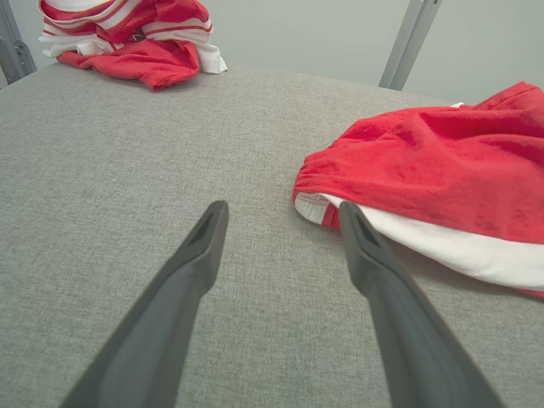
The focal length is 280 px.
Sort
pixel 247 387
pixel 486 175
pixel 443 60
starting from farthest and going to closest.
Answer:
pixel 443 60, pixel 486 175, pixel 247 387

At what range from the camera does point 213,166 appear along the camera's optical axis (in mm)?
213

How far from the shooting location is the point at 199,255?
8.3 cm

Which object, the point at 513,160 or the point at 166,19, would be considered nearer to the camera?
the point at 513,160

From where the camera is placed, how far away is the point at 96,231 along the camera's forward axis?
0.17m

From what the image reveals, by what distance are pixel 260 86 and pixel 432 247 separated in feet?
0.83

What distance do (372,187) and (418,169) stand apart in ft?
0.12

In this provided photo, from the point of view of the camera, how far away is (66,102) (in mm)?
255

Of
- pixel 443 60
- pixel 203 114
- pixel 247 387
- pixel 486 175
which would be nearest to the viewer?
pixel 247 387

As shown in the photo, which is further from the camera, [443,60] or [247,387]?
[443,60]

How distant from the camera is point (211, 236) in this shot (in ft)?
0.30

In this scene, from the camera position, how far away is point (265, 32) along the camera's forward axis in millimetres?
602

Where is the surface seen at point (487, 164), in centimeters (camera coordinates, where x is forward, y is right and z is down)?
(18.0, 14.4, -2.7)

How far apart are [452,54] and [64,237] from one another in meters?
0.81

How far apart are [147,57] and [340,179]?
10.04 inches

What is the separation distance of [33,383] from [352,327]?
0.15 m

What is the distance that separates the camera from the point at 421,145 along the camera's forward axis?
0.18 metres

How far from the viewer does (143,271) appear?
151 mm

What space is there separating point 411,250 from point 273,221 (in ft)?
0.32

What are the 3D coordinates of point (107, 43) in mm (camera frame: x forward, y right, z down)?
(302, -185, -181)

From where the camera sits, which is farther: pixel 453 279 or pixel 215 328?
pixel 453 279

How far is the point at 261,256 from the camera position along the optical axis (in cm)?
16.8

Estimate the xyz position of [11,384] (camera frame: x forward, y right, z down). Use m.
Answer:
(0.107, -0.105, 0.073)
